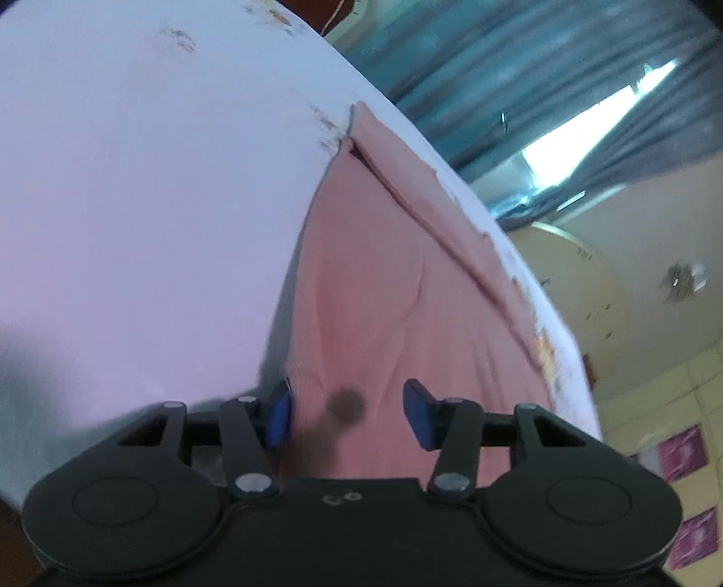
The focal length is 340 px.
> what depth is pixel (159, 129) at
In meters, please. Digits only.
0.122
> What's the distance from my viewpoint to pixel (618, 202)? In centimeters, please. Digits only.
133.8
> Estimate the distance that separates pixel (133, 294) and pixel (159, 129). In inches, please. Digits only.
3.6
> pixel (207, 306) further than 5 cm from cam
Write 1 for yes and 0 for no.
1
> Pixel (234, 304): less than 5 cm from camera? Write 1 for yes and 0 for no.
0
